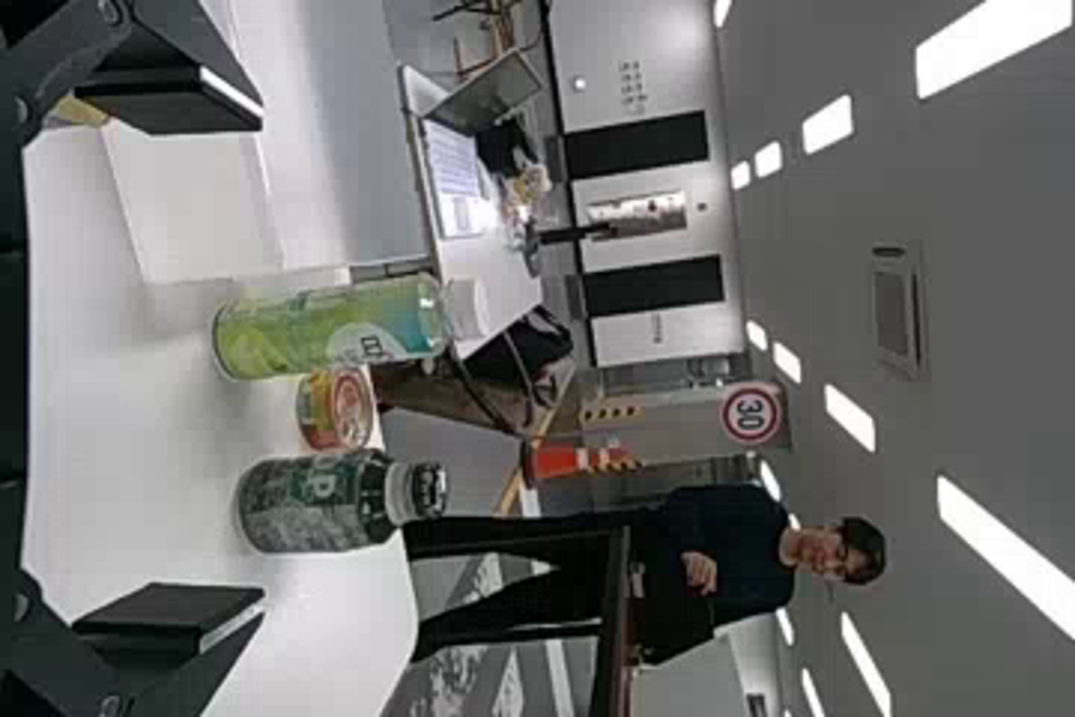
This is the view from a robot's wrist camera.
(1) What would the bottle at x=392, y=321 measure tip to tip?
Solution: approximately 18.1 cm
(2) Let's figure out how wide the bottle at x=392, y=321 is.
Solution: approximately 5.0 cm
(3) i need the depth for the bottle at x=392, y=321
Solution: approximately 41.9 cm
